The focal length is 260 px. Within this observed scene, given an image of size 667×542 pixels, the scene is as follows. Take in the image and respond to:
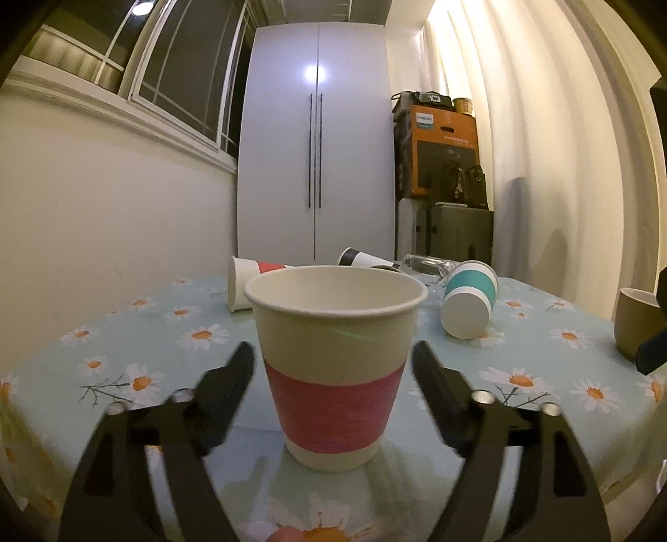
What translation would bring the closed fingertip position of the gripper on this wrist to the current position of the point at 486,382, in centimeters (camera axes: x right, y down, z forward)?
(11.8, 4.5, 3.4)

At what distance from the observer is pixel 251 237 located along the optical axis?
155.2 cm

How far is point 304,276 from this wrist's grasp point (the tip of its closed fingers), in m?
0.040

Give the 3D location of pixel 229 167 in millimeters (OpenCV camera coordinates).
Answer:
(-652, -686, 1381)

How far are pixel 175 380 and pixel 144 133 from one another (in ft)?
2.928

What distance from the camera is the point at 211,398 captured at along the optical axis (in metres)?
0.068

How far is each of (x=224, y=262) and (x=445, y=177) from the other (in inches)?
51.24

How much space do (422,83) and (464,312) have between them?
2022 mm

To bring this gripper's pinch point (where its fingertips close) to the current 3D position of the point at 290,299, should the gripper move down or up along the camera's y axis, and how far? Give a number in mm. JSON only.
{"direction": "up", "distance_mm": 25}

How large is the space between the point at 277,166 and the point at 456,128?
3.588 ft

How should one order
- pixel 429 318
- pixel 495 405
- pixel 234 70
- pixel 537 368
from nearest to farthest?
pixel 495 405 → pixel 537 368 → pixel 429 318 → pixel 234 70

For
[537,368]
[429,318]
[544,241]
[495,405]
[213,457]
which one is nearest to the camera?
[495,405]

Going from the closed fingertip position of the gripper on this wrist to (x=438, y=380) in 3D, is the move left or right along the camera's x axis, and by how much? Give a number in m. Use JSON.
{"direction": "right", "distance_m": 0.036}

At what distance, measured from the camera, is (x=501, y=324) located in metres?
0.274

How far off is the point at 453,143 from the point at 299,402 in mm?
1499

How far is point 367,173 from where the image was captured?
1489 mm

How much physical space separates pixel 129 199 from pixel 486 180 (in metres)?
1.597

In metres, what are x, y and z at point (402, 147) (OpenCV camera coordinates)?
(0.409, -0.800, 1.383)

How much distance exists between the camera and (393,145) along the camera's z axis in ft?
4.762

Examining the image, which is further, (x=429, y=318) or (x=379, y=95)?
(x=379, y=95)

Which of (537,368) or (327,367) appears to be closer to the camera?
(327,367)

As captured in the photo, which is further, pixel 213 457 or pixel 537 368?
pixel 537 368

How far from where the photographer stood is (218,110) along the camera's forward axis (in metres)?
1.164

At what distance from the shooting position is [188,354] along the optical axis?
8.12 inches

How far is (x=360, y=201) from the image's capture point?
5.002ft

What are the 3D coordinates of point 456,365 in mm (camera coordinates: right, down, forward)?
(104, 74, 195)

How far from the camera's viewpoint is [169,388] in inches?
5.98
